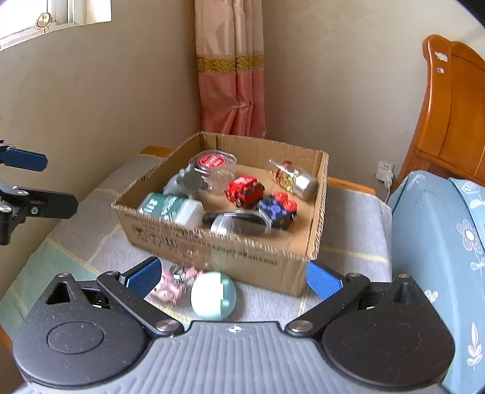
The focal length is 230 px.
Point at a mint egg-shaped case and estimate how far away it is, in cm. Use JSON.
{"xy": [213, 295], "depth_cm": 23.5}
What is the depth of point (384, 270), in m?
0.270
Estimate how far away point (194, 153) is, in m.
0.432
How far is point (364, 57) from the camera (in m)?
0.679
